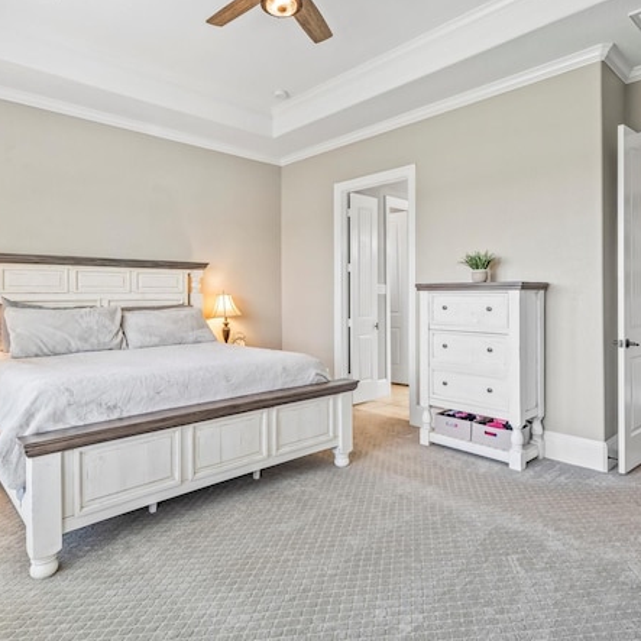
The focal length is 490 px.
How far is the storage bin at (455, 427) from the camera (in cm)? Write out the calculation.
Endpoints: (432, 420), (471, 428)
Real span ≈ 30.3 cm
Span in the image = √((471 − 432)² + (428 − 420)²) = 40 px
Distance = focal length × real span / span in the image = 490 × 30.3 / 40 = 371.2 cm
